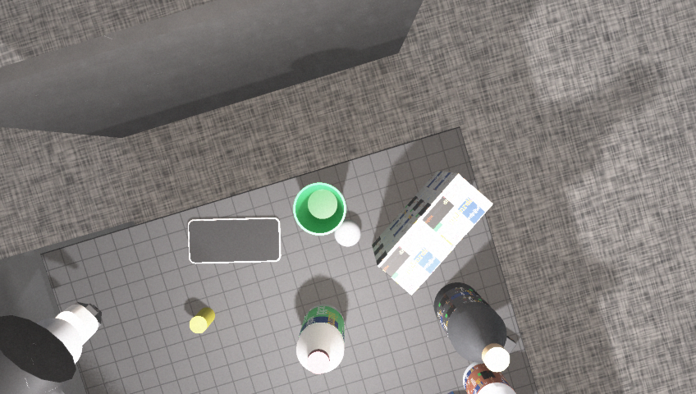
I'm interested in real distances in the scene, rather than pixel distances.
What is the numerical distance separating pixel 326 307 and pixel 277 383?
156 millimetres

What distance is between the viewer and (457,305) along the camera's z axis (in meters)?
0.970

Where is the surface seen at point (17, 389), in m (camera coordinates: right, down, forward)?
(-0.328, 0.191, 0.681)

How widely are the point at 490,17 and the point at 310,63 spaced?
533 millimetres

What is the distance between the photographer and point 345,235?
3.498 feet

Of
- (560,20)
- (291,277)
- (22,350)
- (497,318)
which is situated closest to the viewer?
(22,350)

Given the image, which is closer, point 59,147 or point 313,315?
point 313,315

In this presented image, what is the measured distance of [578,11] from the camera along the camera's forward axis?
5.627ft

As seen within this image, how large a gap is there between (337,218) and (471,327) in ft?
0.866

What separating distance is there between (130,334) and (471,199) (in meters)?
0.605

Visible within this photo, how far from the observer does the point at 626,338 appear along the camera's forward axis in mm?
1761

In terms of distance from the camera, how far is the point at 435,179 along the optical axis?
1041 millimetres

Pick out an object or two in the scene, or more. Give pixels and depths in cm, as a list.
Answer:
- box [428, 229]: 89.1 cm
- phone [234, 240]: 110.2 cm

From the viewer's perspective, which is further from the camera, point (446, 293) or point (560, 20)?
point (560, 20)

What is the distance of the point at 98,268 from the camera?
1113 mm

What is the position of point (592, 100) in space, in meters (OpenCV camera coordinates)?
(0.617, -0.243, 1.727)

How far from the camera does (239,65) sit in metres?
1.227

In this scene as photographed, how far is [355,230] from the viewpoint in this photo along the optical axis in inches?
42.16
